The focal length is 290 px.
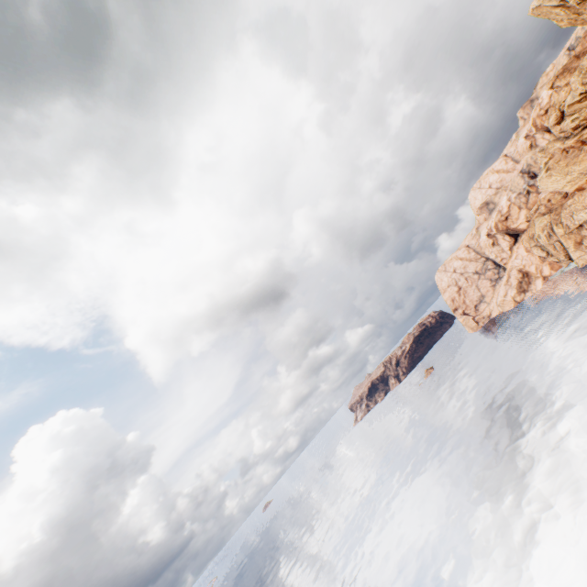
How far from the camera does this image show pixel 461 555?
42094mm

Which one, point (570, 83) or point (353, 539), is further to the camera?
point (353, 539)

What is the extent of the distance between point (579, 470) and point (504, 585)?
1635 centimetres

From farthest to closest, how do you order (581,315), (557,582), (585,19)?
1. (581,315)
2. (585,19)
3. (557,582)

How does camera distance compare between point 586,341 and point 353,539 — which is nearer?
point 586,341

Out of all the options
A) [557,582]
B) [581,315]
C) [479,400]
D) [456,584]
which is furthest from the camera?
[479,400]

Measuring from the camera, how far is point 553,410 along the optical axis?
48125 millimetres

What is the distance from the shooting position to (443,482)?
59719 mm

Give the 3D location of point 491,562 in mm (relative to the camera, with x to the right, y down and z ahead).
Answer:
(25065, 34137, 37219)

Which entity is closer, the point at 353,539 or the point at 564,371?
the point at 564,371

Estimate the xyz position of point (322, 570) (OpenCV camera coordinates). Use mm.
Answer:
(7610, 73084, 77312)

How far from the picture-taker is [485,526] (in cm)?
4225

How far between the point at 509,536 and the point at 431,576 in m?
14.6

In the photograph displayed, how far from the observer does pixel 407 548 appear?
5388 centimetres

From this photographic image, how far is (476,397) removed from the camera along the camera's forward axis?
7594 cm

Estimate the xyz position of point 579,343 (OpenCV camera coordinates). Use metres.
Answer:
(54.24, 9.49, 55.72)

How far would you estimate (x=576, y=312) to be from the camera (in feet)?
213

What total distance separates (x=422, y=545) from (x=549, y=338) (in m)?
51.2

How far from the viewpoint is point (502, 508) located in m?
42.1

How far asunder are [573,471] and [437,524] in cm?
2532

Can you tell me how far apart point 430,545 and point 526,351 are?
1925 inches

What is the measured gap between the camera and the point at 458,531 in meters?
46.2

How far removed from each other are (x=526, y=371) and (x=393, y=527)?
44396 mm
